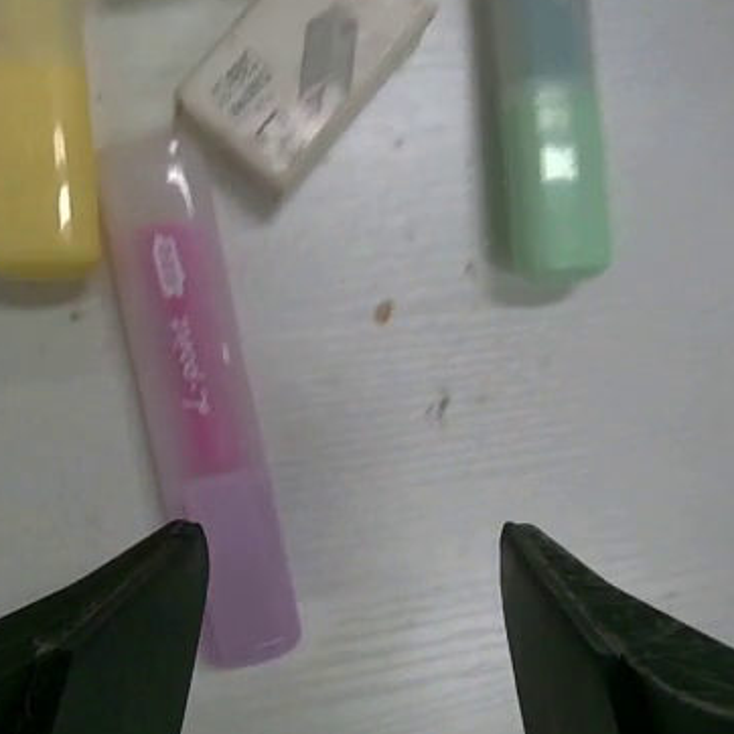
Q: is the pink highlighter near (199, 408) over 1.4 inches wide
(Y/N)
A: N
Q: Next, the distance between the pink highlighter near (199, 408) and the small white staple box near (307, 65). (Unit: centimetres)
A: 7.7 centimetres
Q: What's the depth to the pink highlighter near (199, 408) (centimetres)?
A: 17.3 centimetres
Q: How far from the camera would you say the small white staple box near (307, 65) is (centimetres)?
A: 16.9 centimetres
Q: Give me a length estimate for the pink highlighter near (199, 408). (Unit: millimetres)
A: 118 millimetres
